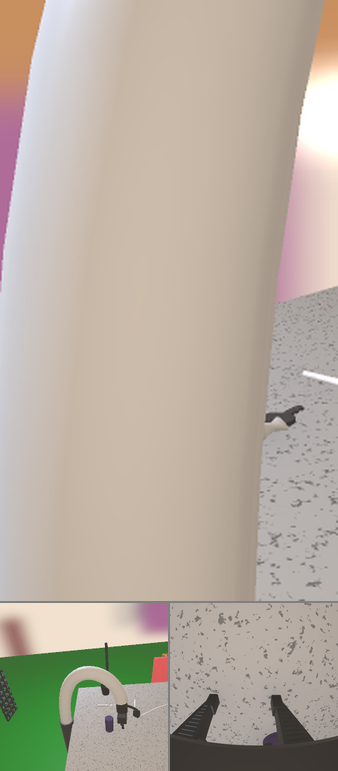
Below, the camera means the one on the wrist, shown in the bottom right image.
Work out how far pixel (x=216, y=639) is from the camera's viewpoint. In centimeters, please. 8.5
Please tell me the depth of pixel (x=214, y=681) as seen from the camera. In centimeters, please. 10.4
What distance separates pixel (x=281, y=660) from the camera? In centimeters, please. 9.5
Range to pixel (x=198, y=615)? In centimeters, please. 7.4
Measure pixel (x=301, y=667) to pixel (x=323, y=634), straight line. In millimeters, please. 38
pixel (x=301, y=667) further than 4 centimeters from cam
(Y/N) Y
